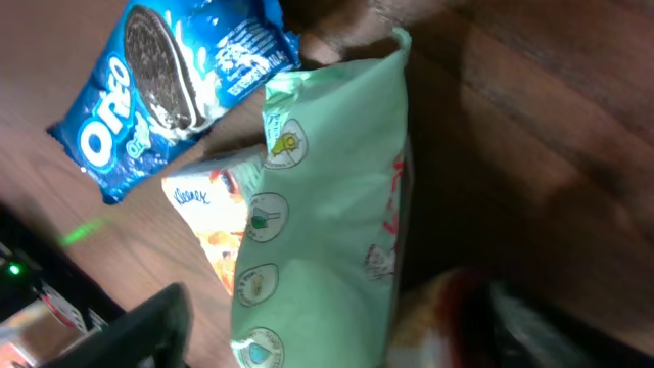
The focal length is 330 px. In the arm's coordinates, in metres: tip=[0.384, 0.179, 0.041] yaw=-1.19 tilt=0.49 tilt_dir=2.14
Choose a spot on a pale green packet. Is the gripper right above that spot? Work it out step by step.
Pale green packet: pixel (317, 254)
Spot straight below the gripper: (323, 304)
Error right in the image ≈ 0.000 m
Error up in the image ≈ 0.021 m
Image right, in the arm's axes = (cos(yaw), sin(yaw)) = (cos(-1.19), sin(-1.19)) = (0.372, -0.928)
Image up, in the arm's axes = (-sin(yaw), cos(yaw)) = (0.928, 0.372)
Move = error right · image right + error up · image up = 0.000 · (0.372, -0.928) + 0.021 · (0.928, 0.372) = (0.019, 0.008) m
Target = tip + move = (0.384, 0.179) + (0.019, 0.008) = (0.403, 0.187) m
Length of the move = √(0.019² + 0.008²) = 0.021 m
Lined up (within 0.02 m)? 0.021 ≥ 0.02, so no
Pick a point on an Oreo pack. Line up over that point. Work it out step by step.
Oreo pack: pixel (196, 50)
Spot straight below the gripper: (323, 304)
Error right in the image ≈ -0.062 m
Error up in the image ≈ 0.061 m
Image right, in the arm's axes = (cos(yaw), sin(yaw)) = (cos(-1.19), sin(-1.19)) = (0.372, -0.928)
Image up, in the arm's axes = (-sin(yaw), cos(yaw)) = (0.928, 0.372)
Move = error right · image right + error up · image up = -0.062 · (0.372, -0.928) + 0.061 · (0.928, 0.372) = (0.034, 0.080) m
Target = tip + move = (0.384, 0.179) + (0.034, 0.080) = (0.418, 0.259) m
Length of the move = √(0.034² + 0.080²) = 0.087 m
Lined up already (within 0.02 m)? 0.087 ≥ 0.02, so no
